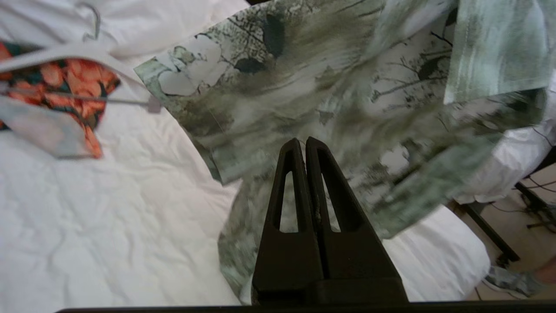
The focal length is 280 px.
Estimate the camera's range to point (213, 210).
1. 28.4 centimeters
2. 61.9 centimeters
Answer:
2
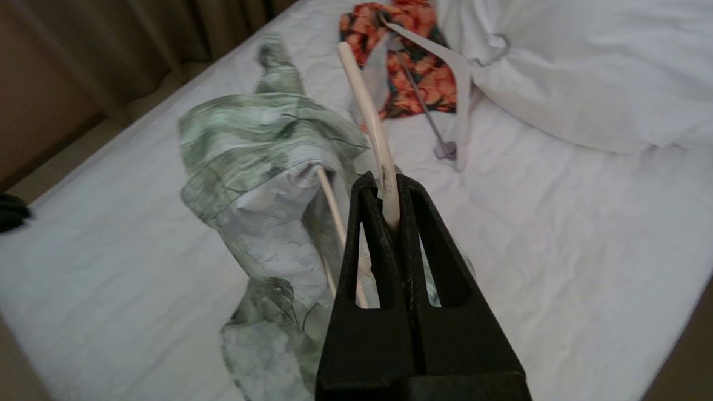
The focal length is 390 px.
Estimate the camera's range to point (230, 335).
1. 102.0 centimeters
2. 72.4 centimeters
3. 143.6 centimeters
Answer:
2
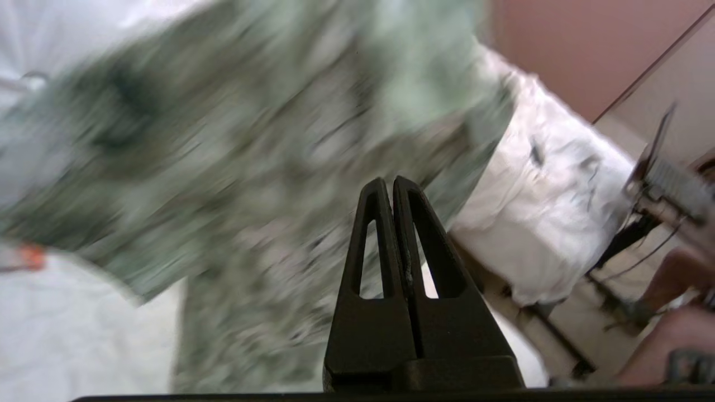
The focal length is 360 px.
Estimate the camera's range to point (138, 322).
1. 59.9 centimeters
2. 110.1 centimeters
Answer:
1
